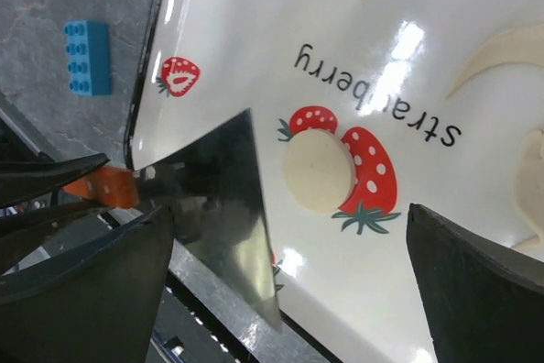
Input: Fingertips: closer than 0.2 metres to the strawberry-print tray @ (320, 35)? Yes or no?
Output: Yes
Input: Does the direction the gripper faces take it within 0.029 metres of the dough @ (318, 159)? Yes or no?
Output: No
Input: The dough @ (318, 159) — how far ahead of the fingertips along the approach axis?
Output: 0.079 metres
